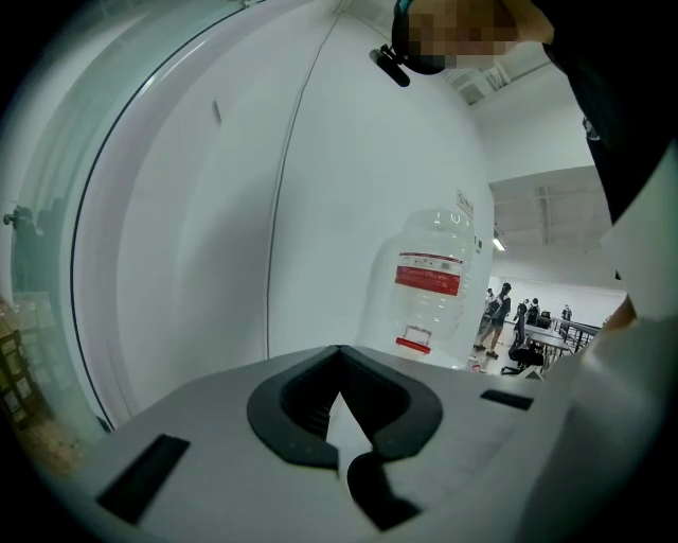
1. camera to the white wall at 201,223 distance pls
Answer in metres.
roughly 0.312 meters
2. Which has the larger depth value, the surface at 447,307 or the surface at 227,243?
the surface at 447,307
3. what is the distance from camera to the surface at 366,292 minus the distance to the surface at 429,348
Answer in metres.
roughly 0.124 meters
